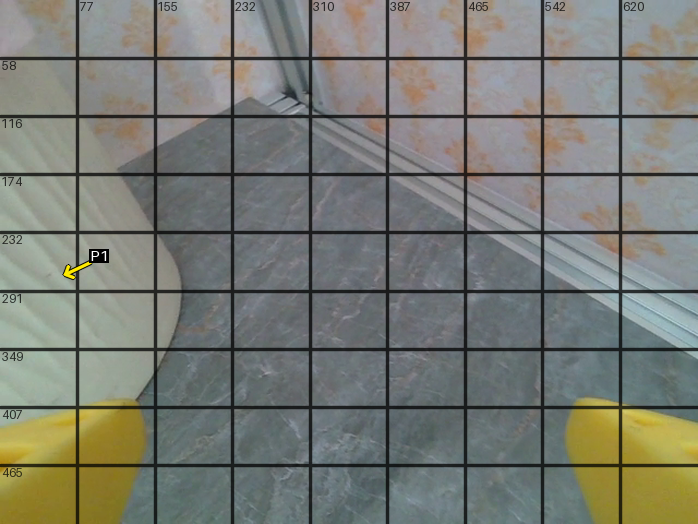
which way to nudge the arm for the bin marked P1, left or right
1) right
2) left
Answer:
2
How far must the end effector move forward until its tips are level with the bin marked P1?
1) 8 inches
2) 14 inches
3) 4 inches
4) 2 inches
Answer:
3
